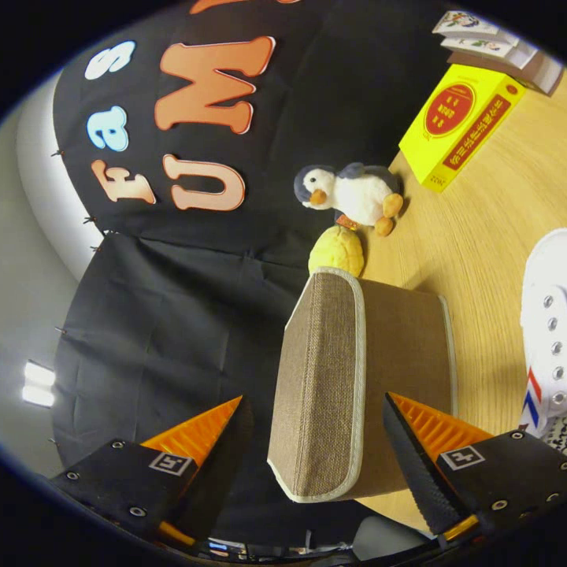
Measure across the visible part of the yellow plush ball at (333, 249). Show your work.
Physical size ≈ 12.2 cm
Edges: (312, 248), (364, 251)
Size in the image = sqrt((364 - 312)^2 + (251 - 248)^2) = 52 px
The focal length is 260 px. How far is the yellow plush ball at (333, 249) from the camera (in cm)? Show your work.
Depth = focal length * physical size / size in the image = 260 * 12.2 / 52 = 61.0 cm
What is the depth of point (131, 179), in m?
0.764
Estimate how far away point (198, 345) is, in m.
1.037
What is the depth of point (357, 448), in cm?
17.9
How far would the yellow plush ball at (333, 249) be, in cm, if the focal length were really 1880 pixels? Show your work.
Depth = focal length * physical size / size in the image = 1880 * 12.2 / 52 = 441.1 cm
